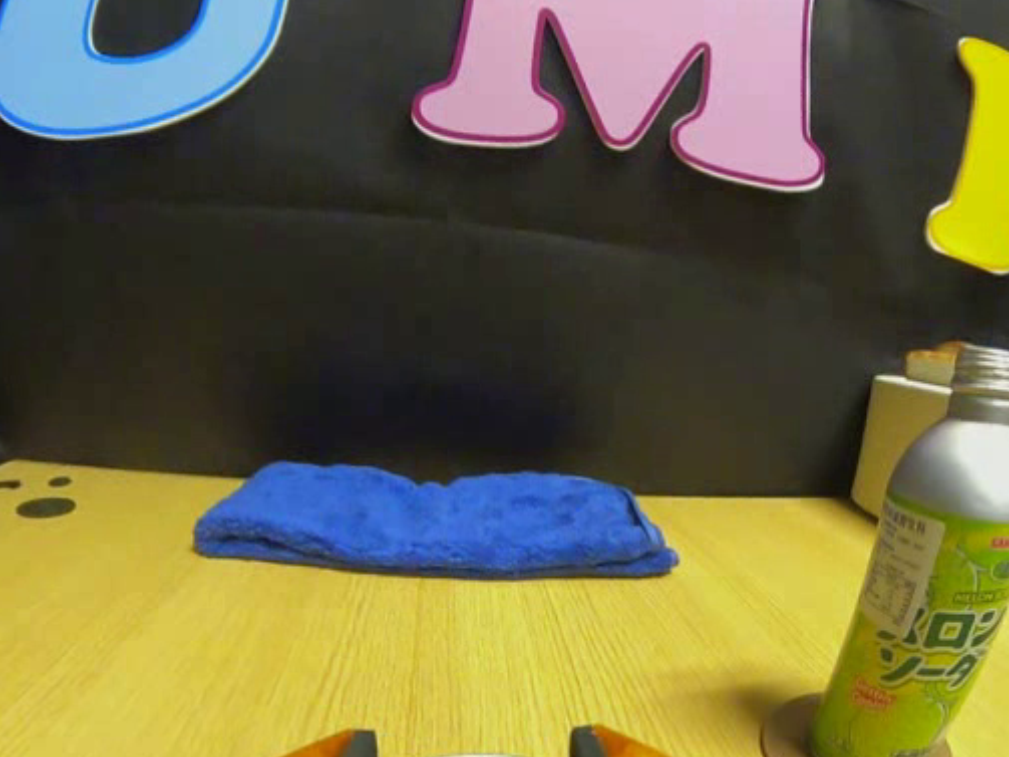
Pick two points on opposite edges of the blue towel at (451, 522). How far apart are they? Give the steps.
Actual span ≈ 33.2 cm
Endpoints: (208, 512), (659, 531)
Span in the image = √((659 - 208)² + (531 - 512)²) = 451 px
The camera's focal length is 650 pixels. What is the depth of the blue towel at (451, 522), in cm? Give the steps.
Depth = focal length · actual span / span in the image = 650 · 33.2 / 451 = 47.8 cm
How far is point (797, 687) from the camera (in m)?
0.284
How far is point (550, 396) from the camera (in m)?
0.590
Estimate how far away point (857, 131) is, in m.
0.502
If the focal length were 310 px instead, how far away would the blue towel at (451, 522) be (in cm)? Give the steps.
Depth = focal length · actual span / span in the image = 310 · 33.2 / 451 = 22.8 cm
